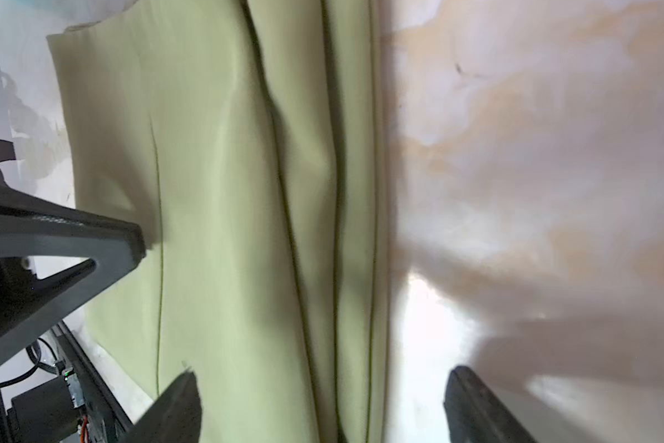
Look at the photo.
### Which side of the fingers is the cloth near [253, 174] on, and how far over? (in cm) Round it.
2 cm left, approximately.

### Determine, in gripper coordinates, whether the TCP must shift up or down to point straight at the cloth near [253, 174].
Shift up.

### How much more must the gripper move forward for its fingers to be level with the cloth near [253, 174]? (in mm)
Looks like 41 mm.

